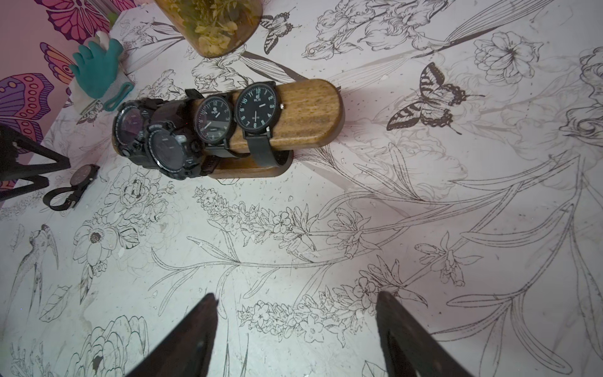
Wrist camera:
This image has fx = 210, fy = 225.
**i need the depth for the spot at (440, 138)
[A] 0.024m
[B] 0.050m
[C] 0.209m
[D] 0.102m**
C

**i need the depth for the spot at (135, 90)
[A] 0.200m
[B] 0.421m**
B

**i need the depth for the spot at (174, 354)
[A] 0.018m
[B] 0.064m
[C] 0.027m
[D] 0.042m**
B

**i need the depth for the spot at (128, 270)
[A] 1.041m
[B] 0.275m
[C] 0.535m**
B

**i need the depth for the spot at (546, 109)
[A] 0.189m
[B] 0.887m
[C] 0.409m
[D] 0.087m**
A

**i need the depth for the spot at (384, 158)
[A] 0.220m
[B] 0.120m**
A

